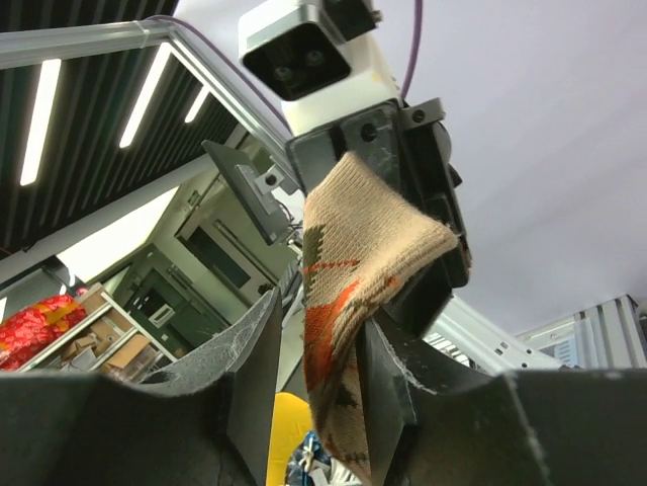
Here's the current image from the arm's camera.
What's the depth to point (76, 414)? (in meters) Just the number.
0.033

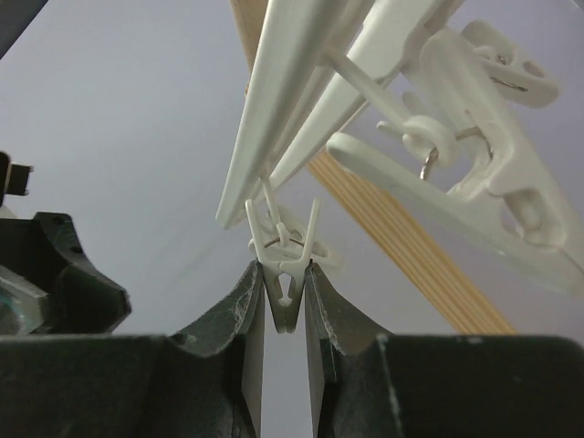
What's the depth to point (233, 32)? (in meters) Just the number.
0.490

